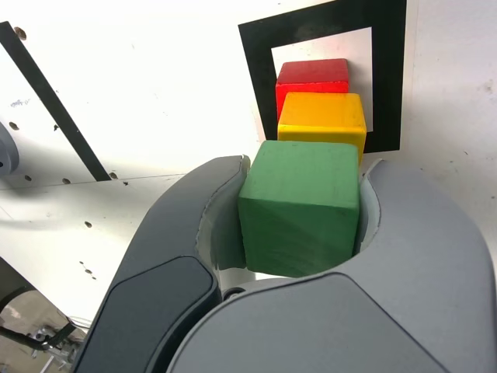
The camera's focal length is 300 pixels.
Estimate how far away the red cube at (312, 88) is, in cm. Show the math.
True size ≈ 4.0 cm
Opposite edges: (276, 91), (348, 86)
Size in the image = sqrt((348 - 276)^2 + (91 - 86)^2) = 72 px
Depth = focal length * true size / size in the image = 300 * 4.0 / 72 = 16.7 cm
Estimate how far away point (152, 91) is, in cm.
23.6
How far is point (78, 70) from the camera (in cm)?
23.8
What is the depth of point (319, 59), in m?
0.196
